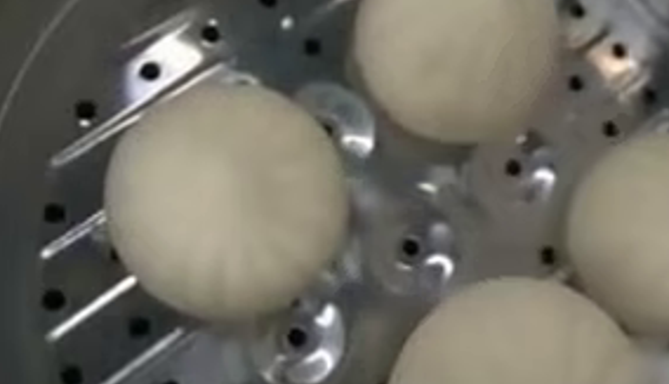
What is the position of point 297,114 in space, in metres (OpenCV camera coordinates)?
(-0.010, -0.024, 0.250)

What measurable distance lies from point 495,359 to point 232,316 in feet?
0.266

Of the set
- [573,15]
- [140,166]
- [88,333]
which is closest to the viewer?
[140,166]

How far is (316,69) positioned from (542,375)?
0.137 m

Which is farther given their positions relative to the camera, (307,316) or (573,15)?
(573,15)

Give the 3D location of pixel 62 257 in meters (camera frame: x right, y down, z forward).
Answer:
(-0.085, 0.022, 0.269)

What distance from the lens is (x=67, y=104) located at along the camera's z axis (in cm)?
28.0

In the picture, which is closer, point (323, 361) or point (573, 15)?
point (323, 361)

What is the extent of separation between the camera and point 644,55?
0.970ft

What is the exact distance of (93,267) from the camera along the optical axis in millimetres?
269

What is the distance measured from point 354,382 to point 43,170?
122 millimetres

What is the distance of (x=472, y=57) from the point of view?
252 mm

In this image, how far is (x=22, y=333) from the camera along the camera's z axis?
0.855 feet

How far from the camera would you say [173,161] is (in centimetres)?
23.4

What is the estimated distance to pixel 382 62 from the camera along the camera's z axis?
0.866ft

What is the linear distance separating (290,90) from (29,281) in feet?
0.343

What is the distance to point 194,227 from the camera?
0.230 metres

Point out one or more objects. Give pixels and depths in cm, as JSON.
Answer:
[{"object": "others", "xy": [455, 31], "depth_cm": 25.0}]
